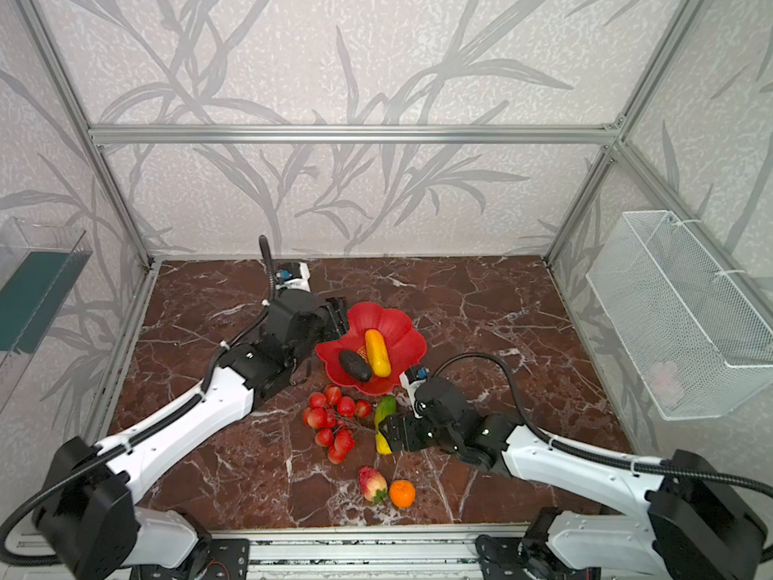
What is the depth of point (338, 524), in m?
0.801
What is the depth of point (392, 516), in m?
0.808
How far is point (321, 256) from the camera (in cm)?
126.3
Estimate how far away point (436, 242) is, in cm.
125.0
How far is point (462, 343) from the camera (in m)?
1.059
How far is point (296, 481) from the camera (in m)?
0.847
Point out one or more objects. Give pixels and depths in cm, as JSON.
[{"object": "small fake orange", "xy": [402, 492], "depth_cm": 79.2}, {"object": "red fake cherry tomato bunch", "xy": [329, 413], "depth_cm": 87.7}]
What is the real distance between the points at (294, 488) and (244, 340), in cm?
37.9
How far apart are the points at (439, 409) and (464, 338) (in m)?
0.455
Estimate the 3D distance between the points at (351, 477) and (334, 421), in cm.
11.3
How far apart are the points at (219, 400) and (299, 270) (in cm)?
27.2
